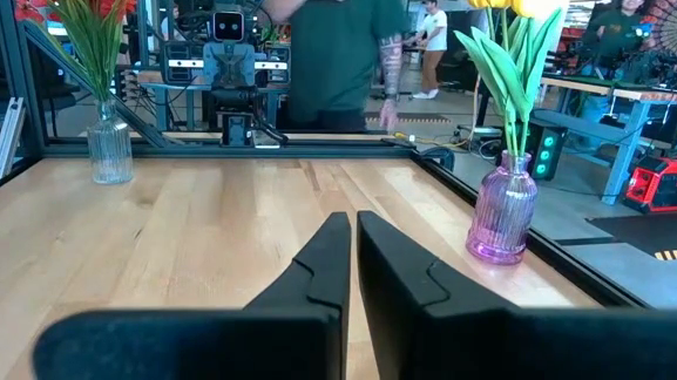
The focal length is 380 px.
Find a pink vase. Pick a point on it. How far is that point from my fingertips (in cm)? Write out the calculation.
Where the fingertips would meet: pixel (344, 231), depth ≈ 10.9 cm
Pink vase: pixel (495, 241), depth ≈ 44.0 cm
Ahead = object depth − fingertip depth = 44.0 − 10.9 = 33.1 cm
Right of the fingertips ≈ 20.9 cm
Down from the fingertips ≈ 6.9 cm
Straight-line distance = √(ahead² + right² + down²) = √(33.1² + 20.9² + 6.9²) = 39.7 cm
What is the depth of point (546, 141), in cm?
305.7
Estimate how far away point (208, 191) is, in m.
0.589
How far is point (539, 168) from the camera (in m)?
3.129
